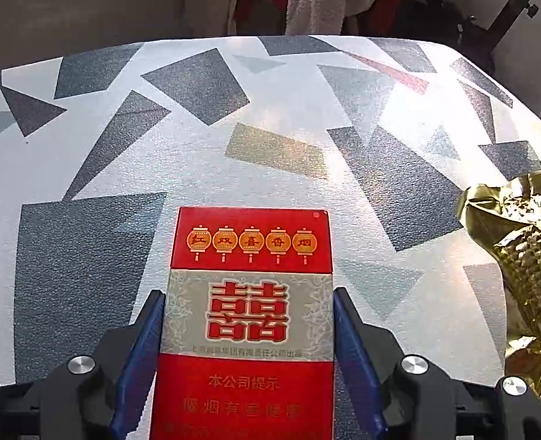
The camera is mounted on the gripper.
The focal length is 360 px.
Is the spot at pixel (460, 239) farther from the camera than the spot at pixel (202, 218), or is it the other way around?
A. the spot at pixel (202, 218)
B. the spot at pixel (460, 239)
Answer:
B
Quick one: depth of the spot at pixel (183, 176)?
A. 10.8 inches
B. 5.4 inches
Answer:
A
How far does the spot at pixel (72, 409) lie from the point of view of this shot?
A. 2.3 inches
B. 1.4 inches
Answer:
A
What's the depth to the spot at pixel (510, 290)?
A. 3.3 inches
B. 6.3 inches
Answer:
B
Depth to the spot at pixel (242, 161), please.
A. 3.8 inches
B. 20.0 inches
C. 6.6 inches
D. 11.5 inches
Answer:
D
The spot at pixel (374, 108) — depth?
A. 41.5 inches
B. 70.1 inches
C. 24.6 inches
D. 14.6 inches
Answer:
D
What distance separates the spot at pixel (202, 218) from the spot at pixel (374, 108)?
A. 12.0 inches
B. 8.1 inches
C. 25.7 inches
D. 17.5 inches
Answer:
A
what's the real distance the spot at pixel (72, 409) to the spot at pixel (242, 161)
A. 5.0 inches
B. 9.8 inches
C. 2.6 inches
Answer:
B
